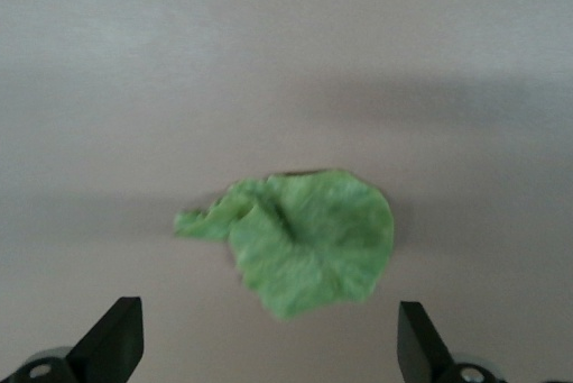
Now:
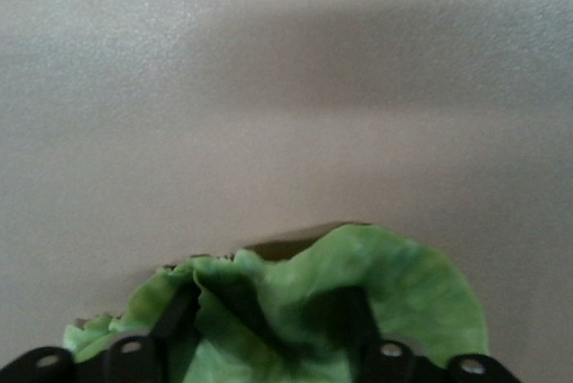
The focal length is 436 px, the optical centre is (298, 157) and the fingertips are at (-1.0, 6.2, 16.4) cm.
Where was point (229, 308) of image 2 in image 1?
[265, 211]
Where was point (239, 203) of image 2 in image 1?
[272, 155]
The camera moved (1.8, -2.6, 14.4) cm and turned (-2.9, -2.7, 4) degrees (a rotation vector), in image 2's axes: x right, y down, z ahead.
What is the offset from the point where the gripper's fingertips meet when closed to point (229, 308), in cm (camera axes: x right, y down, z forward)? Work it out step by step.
Match in image 1: (265, 211)
Lens distortion: small
With the camera's turn undone = (265, 211) rotated by (2.9, 2.7, -4) degrees = (289, 190)
Parallax in y = 190 − 308 = -118 px
Pixels from centre = 190 − 157 = 33 px
Depth = (focal length × move down − pixels from centre × move ahead) / parallax = (436 × (-2.6) − 33 × 14.4) / (-118) = (-1133.6 − 475.2) / (-118) = -1608.8 / (-118) = 13.6 cm
Right of the camera = (x − centre x) × depth / focal length = (229 − 298) × 13.6 / 436 = -2.2 cm
Down from the camera = (y − centre y) × depth / focal length = (308 − 157) × 13.6 / 436 = 4.7 cm
Offset = (right, down, depth) − fingertips = (-2.2, 4.7, 13.6) − (-1.0, 6.2, 16.4) = (-1.2, -1.5, -2.8) cm
Between the fingers? maybe
